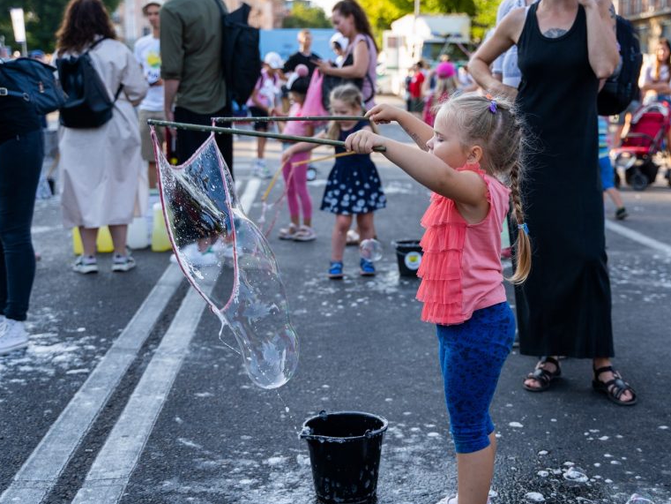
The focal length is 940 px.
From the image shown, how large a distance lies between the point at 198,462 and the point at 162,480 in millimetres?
203

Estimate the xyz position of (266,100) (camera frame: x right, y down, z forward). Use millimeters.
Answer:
(-1220, -2691, 16689)

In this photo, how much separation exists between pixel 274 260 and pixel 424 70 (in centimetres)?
3035

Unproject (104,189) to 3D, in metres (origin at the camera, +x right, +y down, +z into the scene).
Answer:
(-1.74, -0.47, 7.10)

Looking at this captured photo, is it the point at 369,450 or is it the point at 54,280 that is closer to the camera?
the point at 369,450

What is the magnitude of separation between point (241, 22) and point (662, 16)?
5249 cm

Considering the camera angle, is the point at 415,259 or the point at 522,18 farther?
the point at 415,259

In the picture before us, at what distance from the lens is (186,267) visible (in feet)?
10.3

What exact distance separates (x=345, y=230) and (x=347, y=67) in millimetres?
1562

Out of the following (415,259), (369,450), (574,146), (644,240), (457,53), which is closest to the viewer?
(369,450)

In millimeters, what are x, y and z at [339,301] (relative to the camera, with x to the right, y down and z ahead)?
(30, 337, 6404)

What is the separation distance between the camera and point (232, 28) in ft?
24.6

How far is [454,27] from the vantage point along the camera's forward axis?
4476 cm

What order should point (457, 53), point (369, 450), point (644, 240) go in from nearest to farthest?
1. point (369, 450)
2. point (644, 240)
3. point (457, 53)

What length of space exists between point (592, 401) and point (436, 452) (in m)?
1.02

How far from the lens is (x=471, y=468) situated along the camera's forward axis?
2991 millimetres

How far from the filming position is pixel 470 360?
297cm

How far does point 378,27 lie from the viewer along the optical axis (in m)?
70.8

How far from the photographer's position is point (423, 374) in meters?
4.77

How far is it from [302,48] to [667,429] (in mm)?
12435

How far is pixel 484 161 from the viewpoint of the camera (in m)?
2.93

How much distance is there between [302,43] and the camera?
15.5m

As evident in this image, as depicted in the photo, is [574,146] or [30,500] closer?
[30,500]
